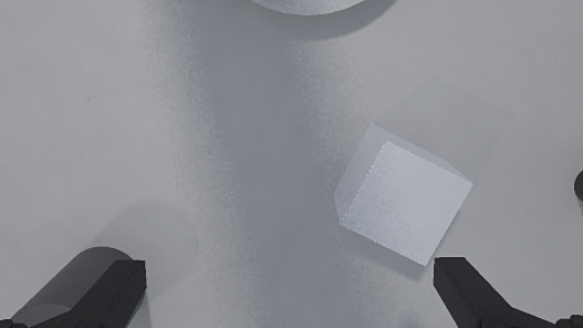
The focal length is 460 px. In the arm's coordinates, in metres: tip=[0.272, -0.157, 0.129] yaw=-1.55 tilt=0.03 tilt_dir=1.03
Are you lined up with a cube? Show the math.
Cube: pixel (399, 194)
Where the gripper would land: (295, 145)
Gap right in the image ~ 0.060 m
Gap up in the image ~ -0.015 m
Image right, in the arm's axes = (cos(yaw), sin(yaw)) = (cos(-1.55), sin(-1.55)) = (0.021, -1.000)
Image up, in the arm's axes = (-sin(yaw), cos(yaw)) = (1.000, 0.021)
Move = gap right * image right + gap up * image up = 0.060 * (0.021, -1.000) + (-0.015) * (1.000, 0.021) = (-0.014, -0.060) m
Goal = tip + move = (0.272, -0.157) + (-0.014, -0.060) = (0.258, -0.217) m
Distance to move = sqrt((-0.014)**2 + (-0.060)**2) = 0.062 m
Lined up (within 0.02 m)? 0.062 >= 0.02, so no
